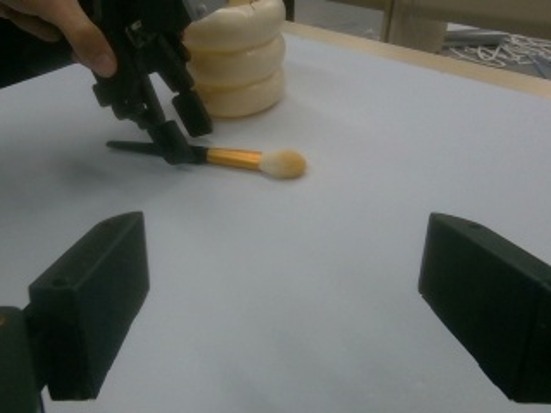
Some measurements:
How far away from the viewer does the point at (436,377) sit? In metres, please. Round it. approx. 0.18m
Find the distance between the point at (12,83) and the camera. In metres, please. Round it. approx. 0.48m
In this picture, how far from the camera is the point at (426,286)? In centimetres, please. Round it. approx. 10cm
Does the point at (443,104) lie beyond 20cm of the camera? yes
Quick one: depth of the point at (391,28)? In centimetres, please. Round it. approx. 156cm
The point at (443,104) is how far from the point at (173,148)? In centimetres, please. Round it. approx. 26cm
